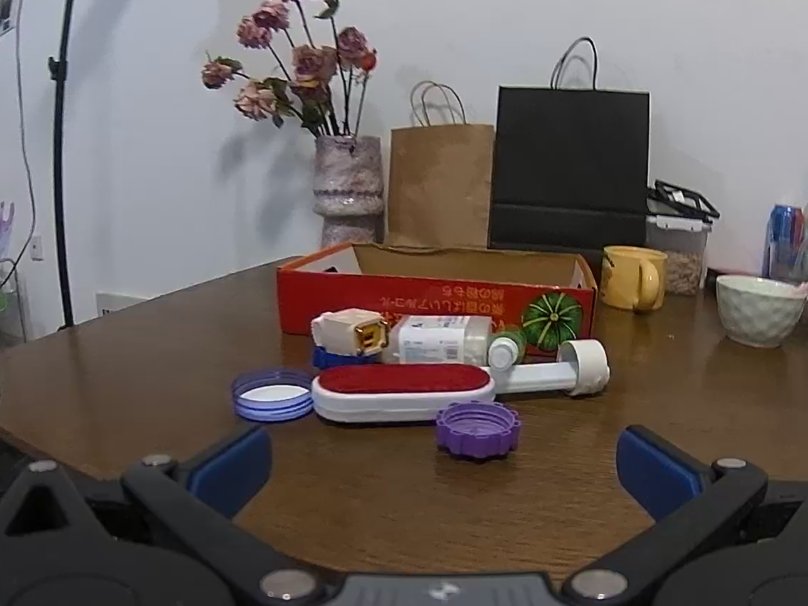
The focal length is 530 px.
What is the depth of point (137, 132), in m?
1.178
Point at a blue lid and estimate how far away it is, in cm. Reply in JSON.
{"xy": [273, 394], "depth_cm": 37.5}
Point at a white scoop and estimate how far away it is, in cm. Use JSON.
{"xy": [581, 368], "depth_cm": 39.8}
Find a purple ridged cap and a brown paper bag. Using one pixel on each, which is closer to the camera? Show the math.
Purple ridged cap: pixel (478, 430), depth ≈ 32.1 cm
Brown paper bag: pixel (442, 184), depth ≈ 91.2 cm
Compare the depths: 32.1 < 91.2
Closer: purple ridged cap
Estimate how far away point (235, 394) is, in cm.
37.1
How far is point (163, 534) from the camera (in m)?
0.066
